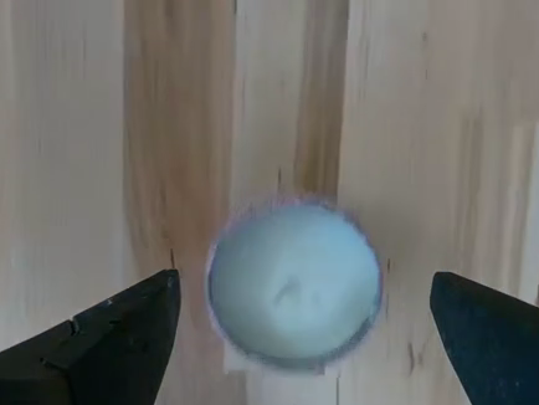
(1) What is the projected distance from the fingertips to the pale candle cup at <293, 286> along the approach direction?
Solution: Roughly 0.029 meters.
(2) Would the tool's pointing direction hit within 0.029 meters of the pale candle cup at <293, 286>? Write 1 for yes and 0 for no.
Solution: 1
